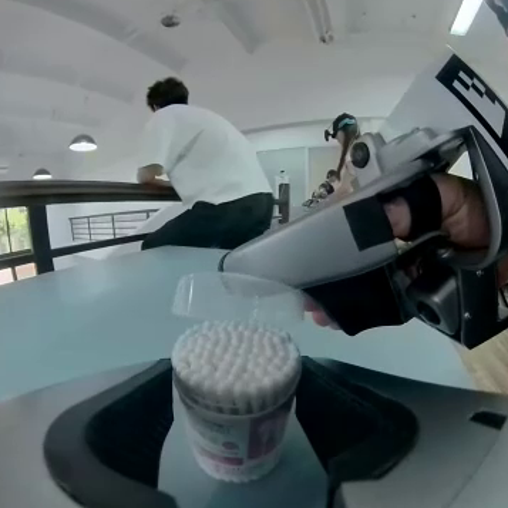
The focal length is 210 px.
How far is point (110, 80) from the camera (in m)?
3.06
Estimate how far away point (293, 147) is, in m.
4.08
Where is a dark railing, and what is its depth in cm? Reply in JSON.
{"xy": [96, 228], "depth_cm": 526.5}
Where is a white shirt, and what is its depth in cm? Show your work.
Location: (209, 161)
Edges: (176, 191), (234, 128)
Apparent size = sqrt((234 - 176)^2 + (191 - 128)^2) = 86 px
Actual size: about 38.3 cm
Depth = focal length * actual size / apparent size = 210 * 38.3 / 86 = 93.5 cm
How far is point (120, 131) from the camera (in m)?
4.19
